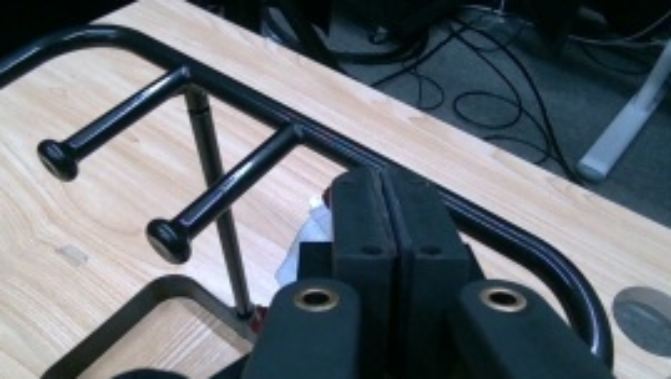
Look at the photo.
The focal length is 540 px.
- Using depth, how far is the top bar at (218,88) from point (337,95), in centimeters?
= 31.7
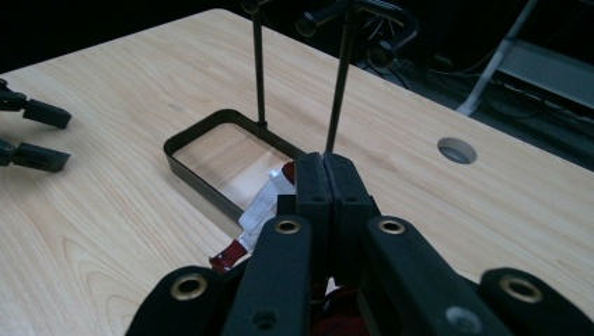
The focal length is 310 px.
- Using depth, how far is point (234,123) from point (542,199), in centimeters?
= 36.6
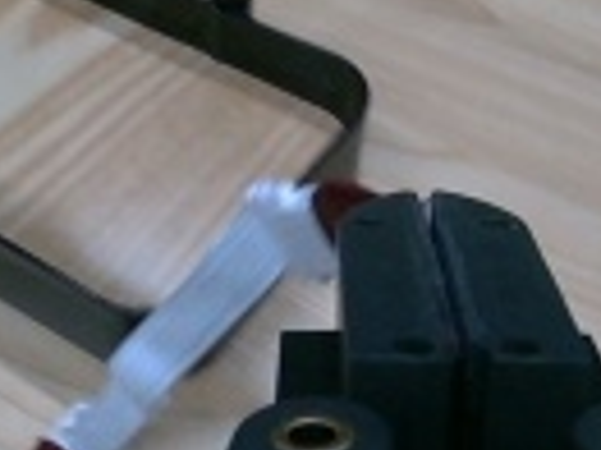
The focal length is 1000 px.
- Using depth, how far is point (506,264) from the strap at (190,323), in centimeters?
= 12.7
